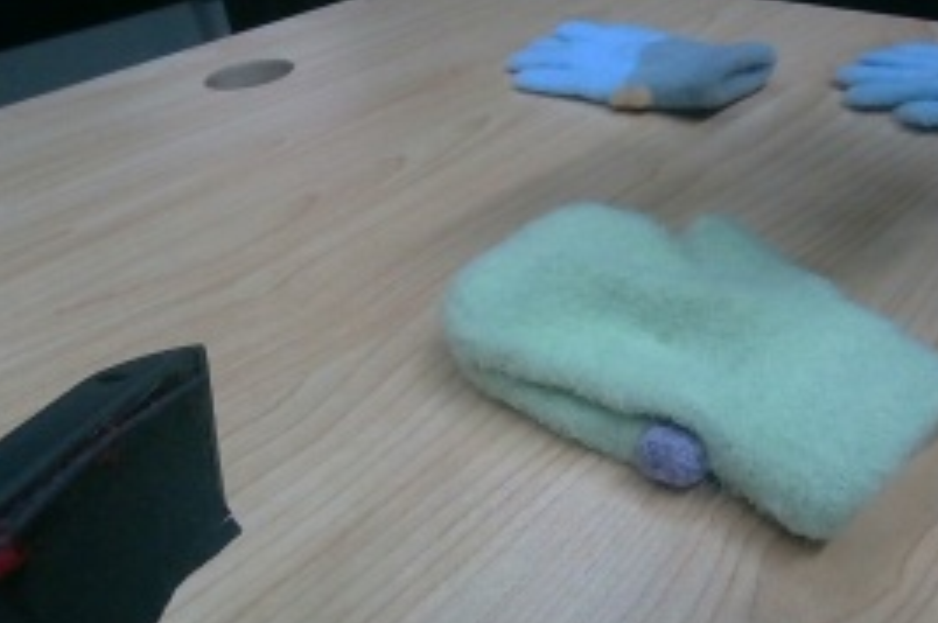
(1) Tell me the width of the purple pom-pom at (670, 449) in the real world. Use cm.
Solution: 1.4 centimeters
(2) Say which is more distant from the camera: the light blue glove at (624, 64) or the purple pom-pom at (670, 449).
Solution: the light blue glove
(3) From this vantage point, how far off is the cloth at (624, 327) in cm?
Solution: 18.0 centimeters
